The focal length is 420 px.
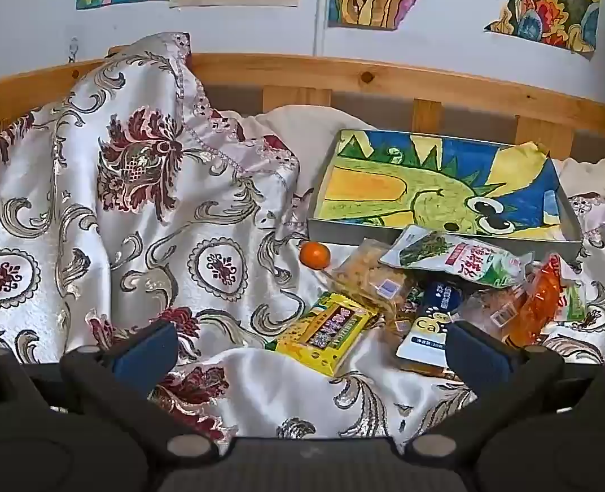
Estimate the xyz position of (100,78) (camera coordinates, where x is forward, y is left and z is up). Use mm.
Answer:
(489, 278, 224)

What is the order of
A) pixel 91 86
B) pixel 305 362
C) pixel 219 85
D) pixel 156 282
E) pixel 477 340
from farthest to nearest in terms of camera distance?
pixel 219 85
pixel 91 86
pixel 156 282
pixel 305 362
pixel 477 340

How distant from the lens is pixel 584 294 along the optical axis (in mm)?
355

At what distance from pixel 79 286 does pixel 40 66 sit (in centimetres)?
82.9

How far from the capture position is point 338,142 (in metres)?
0.67

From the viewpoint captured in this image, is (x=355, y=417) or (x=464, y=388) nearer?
(x=355, y=417)

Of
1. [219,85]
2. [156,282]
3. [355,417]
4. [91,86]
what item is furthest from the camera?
[219,85]

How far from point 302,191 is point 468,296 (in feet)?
1.02

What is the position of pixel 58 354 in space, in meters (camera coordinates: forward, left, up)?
(0.265, 0.181, -0.082)

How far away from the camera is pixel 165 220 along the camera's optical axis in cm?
46.0

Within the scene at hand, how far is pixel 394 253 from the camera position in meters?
0.43

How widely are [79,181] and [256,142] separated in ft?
0.91

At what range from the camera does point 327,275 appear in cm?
44.2

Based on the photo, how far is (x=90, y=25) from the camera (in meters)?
0.74

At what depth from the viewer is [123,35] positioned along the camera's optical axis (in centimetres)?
73.8

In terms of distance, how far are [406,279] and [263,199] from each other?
7.83 inches

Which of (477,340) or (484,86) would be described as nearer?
(477,340)

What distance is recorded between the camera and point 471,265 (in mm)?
387

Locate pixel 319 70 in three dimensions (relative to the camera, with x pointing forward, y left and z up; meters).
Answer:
(0.659, -0.027, 0.294)

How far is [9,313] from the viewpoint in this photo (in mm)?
253

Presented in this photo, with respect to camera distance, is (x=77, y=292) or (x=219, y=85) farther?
(x=219, y=85)

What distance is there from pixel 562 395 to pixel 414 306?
11.96 inches

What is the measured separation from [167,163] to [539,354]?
1.523ft
